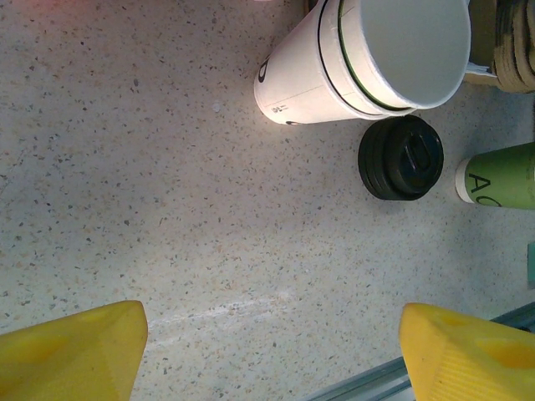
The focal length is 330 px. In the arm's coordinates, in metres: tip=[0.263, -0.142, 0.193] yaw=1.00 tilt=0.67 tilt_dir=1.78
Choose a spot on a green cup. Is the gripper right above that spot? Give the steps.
Green cup: at (498, 177)
Going straight down, the gripper lands at: (157, 240)
Gap right in the image ≈ 0.363 m
Gap up in the image ≈ 0.054 m
Image right, in the arm's axes = (cos(yaw), sin(yaw)) = (cos(1.00), sin(1.00)) = (0.540, 0.841)
Image up, in the arm's axes = (-sin(yaw), cos(yaw)) = (-0.841, 0.540)
Move = gap right * image right + gap up * image up = 0.363 * (0.540, 0.841) + 0.054 * (-0.841, 0.540) = (0.151, 0.334) m
Goal = tip + move = (0.263, -0.142) + (0.151, 0.334) = (0.414, 0.192) m
Length of the move = sqrt(0.151^2 + 0.334^2) = 0.367 m
Lined up (within 0.02 m)? 0.367 >= 0.02, so no
